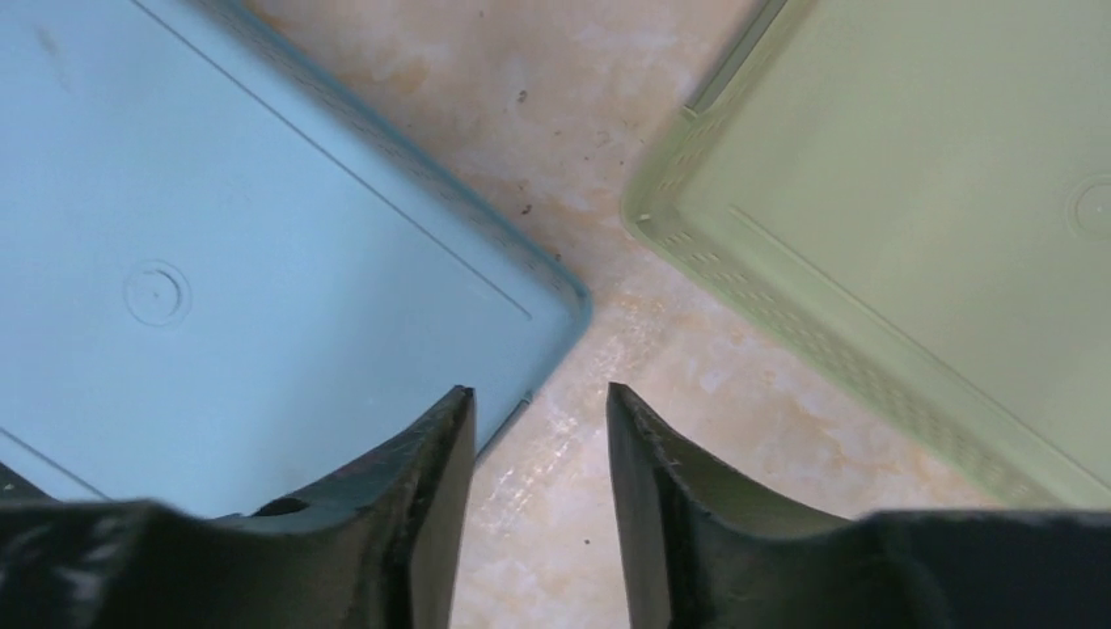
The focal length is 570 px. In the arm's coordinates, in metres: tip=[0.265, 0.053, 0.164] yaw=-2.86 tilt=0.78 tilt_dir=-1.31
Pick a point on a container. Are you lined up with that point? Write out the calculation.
Container: pixel (869, 189)
Where the gripper would land if lowered vertically: (540, 354)
Error right in the picture ~ 0.123 m
Error up in the picture ~ 0.064 m
Picture right, in the arm's axes = (cos(yaw), sin(yaw)) = (cos(-2.86), sin(-2.86)) = (-0.961, -0.278)
Picture up, in the arm's axes = (-sin(yaw), cos(yaw)) = (0.278, -0.961)
Move = error right * picture right + error up * picture up = 0.123 * (-0.961, -0.278) + 0.064 * (0.278, -0.961) = (-0.100, -0.096) m
New position = tip + move = (0.265, 0.053) + (-0.100, -0.096) = (0.165, -0.043) m
Length of the move = sqrt((-0.100)**2 + (-0.096)**2) = 0.139 m
Lined up (within 0.02 m)? 0.139 >= 0.02, so no
